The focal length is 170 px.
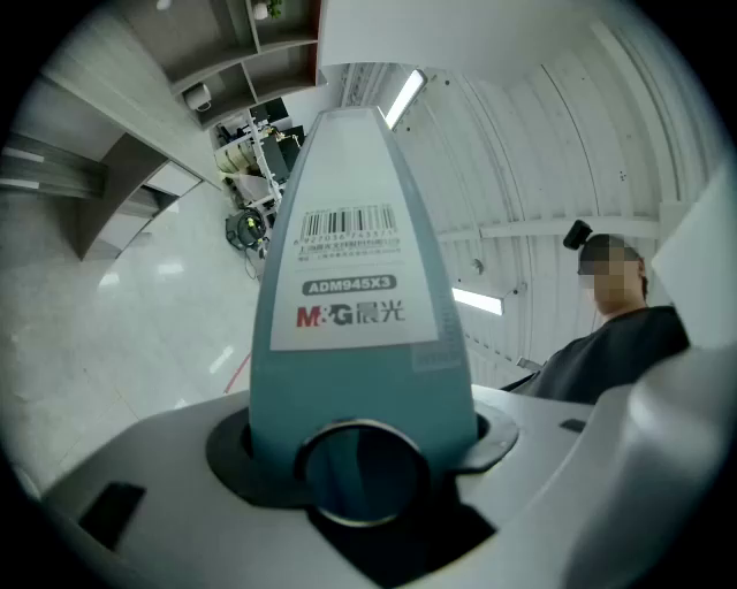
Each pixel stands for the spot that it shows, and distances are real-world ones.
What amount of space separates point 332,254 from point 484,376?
4.185m

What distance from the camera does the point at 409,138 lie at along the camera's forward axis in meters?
2.188

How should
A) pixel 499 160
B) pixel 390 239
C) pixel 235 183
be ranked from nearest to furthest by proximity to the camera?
pixel 390 239
pixel 499 160
pixel 235 183

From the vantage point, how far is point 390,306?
69 millimetres

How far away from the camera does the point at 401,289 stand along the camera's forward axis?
0.071 metres

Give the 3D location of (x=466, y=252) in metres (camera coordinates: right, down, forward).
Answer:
(1.497, -0.648, 2.347)

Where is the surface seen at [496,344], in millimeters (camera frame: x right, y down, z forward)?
(2133, 806, 2404)

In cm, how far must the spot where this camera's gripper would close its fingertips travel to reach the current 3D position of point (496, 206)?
229.5

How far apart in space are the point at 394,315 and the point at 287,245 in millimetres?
64

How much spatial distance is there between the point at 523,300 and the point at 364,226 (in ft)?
8.337

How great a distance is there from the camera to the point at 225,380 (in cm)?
109.3

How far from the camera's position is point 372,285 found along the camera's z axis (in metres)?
0.072

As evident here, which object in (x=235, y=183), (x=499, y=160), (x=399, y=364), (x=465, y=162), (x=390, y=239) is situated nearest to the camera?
(x=399, y=364)

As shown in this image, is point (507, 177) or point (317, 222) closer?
point (317, 222)

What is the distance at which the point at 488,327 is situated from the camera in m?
2.478

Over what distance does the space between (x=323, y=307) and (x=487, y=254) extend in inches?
100.68

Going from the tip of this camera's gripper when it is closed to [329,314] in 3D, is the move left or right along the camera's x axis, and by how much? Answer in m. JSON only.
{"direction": "left", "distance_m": 0.023}

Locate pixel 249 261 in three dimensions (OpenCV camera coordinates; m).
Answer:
(-1.722, -0.499, 2.234)

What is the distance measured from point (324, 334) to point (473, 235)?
2370 mm

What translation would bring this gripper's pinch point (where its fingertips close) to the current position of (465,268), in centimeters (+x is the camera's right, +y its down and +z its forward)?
(155.7, -48.3, 240.3)

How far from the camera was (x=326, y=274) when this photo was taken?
0.075 m

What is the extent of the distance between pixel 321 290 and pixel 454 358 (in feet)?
0.198

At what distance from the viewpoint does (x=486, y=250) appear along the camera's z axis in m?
1.971

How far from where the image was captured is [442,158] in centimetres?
187.1

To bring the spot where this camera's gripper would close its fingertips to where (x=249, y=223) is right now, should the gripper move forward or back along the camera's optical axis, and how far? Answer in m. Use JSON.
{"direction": "forward", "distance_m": 1.740}

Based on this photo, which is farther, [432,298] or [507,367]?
[507,367]

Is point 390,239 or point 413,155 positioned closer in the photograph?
point 390,239
